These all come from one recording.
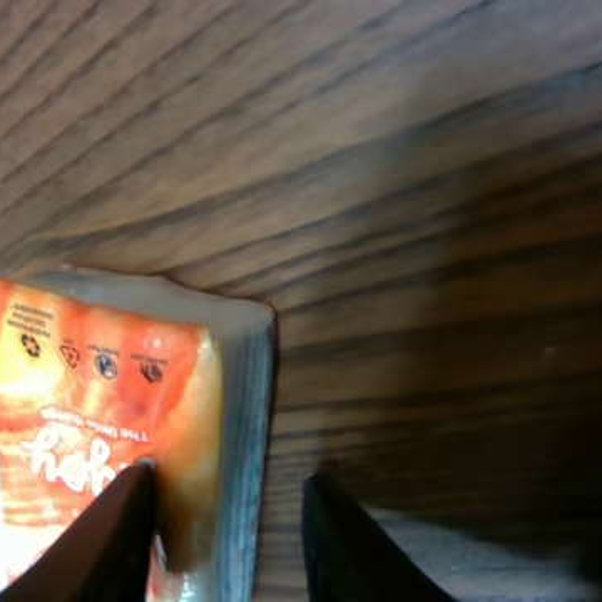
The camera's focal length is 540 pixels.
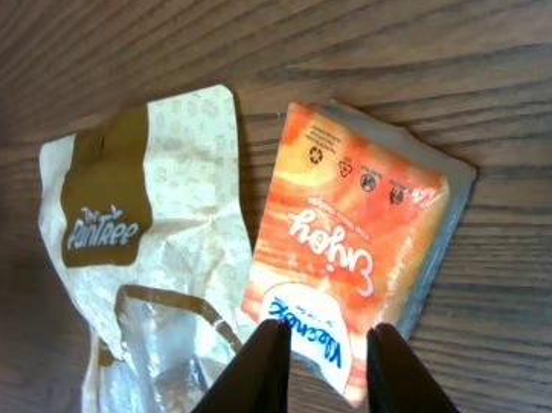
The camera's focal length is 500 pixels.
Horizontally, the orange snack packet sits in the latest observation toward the right.
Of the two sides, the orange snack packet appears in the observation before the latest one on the left.
